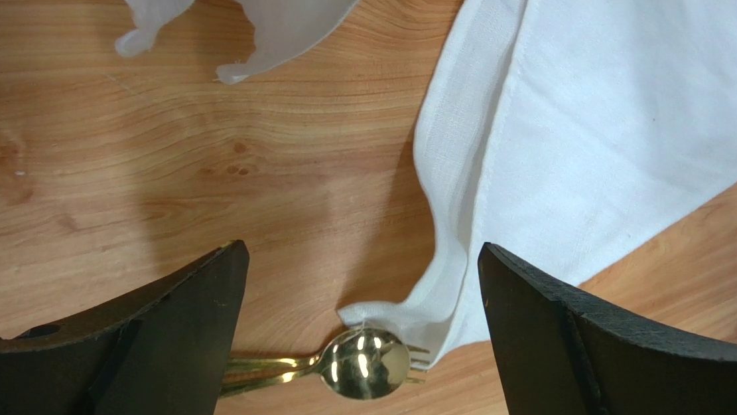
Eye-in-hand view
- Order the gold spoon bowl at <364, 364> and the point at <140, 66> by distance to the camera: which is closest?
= point at <140, 66>
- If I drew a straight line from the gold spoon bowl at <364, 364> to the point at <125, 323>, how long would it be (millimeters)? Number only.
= 172
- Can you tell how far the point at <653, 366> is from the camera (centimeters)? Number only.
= 6.1
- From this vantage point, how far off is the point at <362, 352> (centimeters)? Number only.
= 23.3
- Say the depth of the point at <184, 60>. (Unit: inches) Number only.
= 7.6
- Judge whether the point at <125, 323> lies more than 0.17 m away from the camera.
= no
